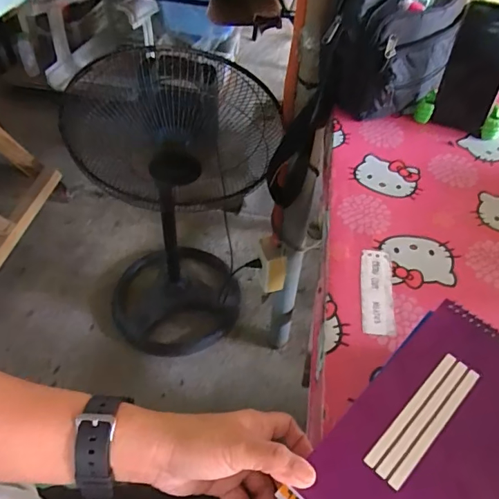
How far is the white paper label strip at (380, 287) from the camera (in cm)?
46.6
